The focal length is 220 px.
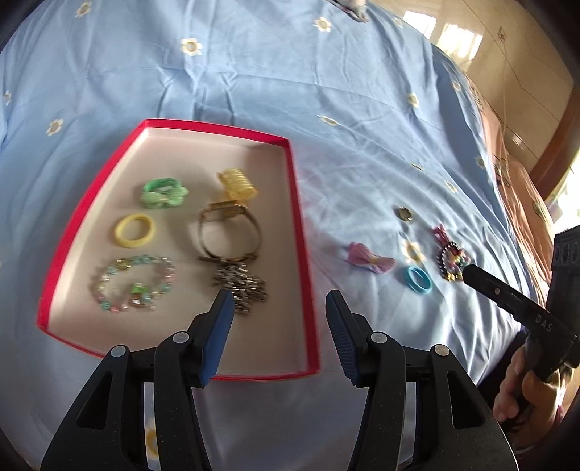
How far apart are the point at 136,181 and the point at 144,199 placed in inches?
1.87

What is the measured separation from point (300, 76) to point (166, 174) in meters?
0.380

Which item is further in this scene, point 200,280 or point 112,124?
point 112,124

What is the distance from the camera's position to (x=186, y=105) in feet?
1.099

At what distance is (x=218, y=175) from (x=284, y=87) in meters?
0.322

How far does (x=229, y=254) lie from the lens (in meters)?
0.192

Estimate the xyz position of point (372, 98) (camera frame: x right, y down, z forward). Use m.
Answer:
(0.236, -0.356, 0.450)

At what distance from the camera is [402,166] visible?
1.190ft

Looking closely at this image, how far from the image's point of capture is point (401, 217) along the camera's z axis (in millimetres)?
289

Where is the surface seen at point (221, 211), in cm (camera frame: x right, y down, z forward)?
(-5.4, -2.6, 20.4)

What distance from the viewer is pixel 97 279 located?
0.454 ft

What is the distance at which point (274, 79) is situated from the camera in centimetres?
38.8

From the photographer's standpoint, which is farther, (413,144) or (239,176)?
(413,144)

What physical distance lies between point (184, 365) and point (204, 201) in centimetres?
18.0

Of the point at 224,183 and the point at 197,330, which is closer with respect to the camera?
the point at 197,330

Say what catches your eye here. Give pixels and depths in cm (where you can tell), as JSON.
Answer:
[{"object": "yellow ring", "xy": [133, 230]}, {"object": "watch", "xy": [229, 232], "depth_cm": 20.6}, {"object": "yellow clip", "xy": [237, 183], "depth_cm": 21.0}, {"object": "blue bedsheet", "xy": [253, 79], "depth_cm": 37.5}, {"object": "red tray", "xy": [297, 232], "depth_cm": 20.8}, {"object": "beaded bracelet", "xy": [132, 278]}]

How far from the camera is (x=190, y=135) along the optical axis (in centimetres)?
26.7

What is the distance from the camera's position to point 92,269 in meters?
0.141
